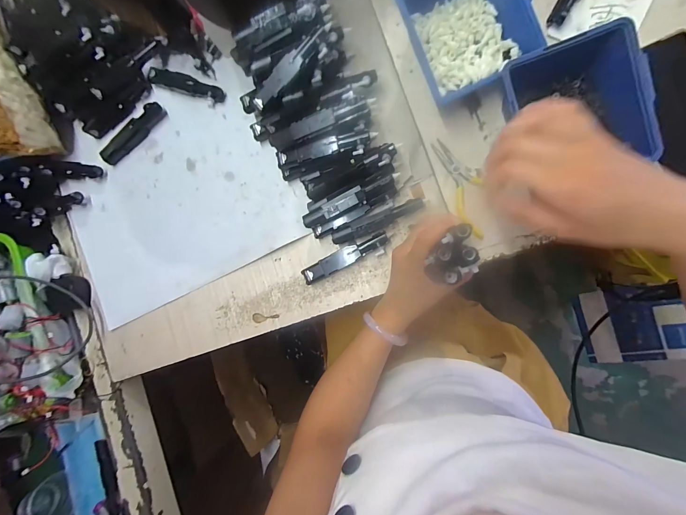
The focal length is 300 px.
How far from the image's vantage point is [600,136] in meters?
0.196

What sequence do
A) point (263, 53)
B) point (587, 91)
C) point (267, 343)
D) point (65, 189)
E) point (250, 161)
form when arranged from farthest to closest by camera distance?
1. point (267, 343)
2. point (65, 189)
3. point (250, 161)
4. point (263, 53)
5. point (587, 91)

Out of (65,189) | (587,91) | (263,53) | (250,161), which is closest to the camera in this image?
(587,91)

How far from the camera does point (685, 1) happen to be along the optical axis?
1.066 feet

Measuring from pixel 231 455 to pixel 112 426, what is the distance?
1.612ft

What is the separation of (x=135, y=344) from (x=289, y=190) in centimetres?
33.0

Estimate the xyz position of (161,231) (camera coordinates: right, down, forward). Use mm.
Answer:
(-278, -40, 456)

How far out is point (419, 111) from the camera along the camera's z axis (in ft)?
1.240

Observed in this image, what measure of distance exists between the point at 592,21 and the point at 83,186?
0.729 m

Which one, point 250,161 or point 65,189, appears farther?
point 65,189

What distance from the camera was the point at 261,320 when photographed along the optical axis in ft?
1.370

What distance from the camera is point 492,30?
342 mm

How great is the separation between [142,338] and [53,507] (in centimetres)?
30.2

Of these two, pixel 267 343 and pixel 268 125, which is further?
pixel 267 343

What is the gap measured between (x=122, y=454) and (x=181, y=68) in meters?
0.583

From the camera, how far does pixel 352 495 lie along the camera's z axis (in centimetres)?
23.7

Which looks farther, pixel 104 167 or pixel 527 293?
pixel 527 293

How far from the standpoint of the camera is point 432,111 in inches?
14.65

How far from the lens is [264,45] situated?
362mm

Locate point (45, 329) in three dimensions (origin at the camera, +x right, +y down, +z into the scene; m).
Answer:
(-0.421, 0.102, 0.422)

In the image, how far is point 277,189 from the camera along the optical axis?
1.378ft

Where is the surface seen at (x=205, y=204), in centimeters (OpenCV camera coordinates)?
(-20.3, -7.8, 44.1)

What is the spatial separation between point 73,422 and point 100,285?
0.213 m
